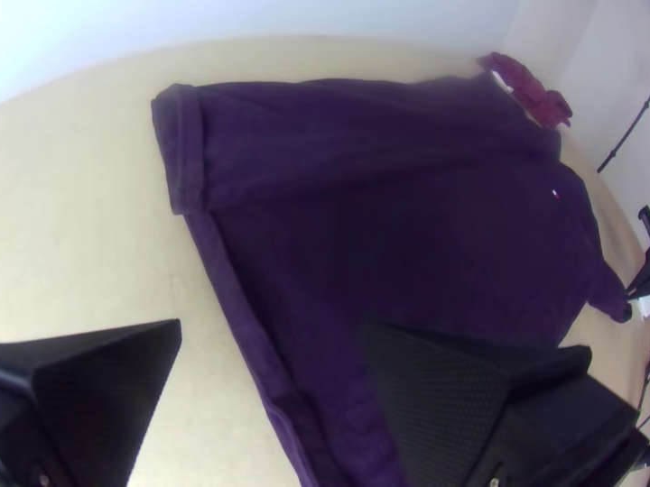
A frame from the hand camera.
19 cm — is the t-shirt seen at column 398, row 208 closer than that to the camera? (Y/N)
N
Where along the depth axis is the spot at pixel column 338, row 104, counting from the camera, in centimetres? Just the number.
27.5
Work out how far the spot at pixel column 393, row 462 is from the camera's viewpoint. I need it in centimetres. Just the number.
13.1
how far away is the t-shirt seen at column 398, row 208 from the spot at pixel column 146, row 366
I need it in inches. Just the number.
8.3
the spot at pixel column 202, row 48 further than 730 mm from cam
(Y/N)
N
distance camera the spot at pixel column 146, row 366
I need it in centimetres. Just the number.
7.2
